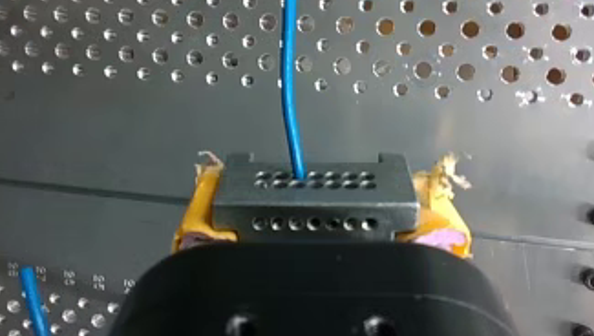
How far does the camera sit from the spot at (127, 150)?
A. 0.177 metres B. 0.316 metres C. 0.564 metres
B
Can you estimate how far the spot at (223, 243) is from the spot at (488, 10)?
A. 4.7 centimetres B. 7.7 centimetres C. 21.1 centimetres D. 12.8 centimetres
C
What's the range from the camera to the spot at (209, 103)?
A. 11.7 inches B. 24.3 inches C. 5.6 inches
A
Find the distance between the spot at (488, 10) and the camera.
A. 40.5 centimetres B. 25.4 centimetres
B
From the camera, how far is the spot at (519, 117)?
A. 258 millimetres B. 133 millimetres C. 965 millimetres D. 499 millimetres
A
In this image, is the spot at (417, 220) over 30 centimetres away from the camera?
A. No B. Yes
A
